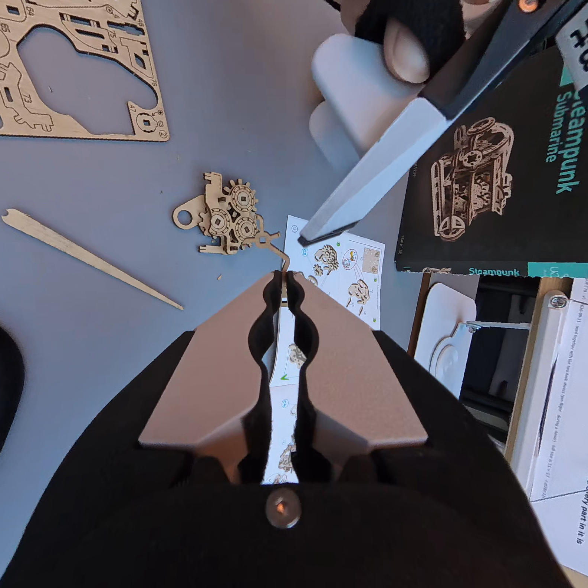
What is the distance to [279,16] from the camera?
0.781 feet

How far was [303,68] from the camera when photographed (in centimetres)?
25.6

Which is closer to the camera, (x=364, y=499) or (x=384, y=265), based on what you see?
(x=364, y=499)

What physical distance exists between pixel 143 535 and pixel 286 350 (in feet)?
0.72

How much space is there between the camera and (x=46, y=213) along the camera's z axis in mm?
161

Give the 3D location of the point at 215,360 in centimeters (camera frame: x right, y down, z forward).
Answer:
(-2.3, 1.9, 8.4)

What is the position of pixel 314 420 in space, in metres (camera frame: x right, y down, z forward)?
(0.005, 0.030, 0.069)

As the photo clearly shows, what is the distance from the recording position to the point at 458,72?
0.341 feet

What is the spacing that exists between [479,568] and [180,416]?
60 millimetres

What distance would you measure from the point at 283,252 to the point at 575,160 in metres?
0.24

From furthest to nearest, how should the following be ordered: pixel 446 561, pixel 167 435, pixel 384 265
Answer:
1. pixel 384 265
2. pixel 167 435
3. pixel 446 561

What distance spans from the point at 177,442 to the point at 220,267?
17.4 centimetres

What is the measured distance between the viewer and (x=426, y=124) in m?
0.11

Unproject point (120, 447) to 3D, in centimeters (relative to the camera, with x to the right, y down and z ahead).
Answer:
(-3.7, 3.3, 6.2)

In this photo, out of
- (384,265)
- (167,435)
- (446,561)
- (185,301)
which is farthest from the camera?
(384,265)

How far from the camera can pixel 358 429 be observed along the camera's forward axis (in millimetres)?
66

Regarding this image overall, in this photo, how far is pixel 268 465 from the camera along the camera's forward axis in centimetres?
27.0

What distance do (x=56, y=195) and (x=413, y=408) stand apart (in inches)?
7.92

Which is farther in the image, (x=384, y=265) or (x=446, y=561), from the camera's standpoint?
(x=384, y=265)

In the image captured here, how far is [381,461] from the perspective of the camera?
0.199 feet

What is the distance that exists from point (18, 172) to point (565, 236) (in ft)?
1.20

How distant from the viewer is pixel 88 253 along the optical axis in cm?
17.2
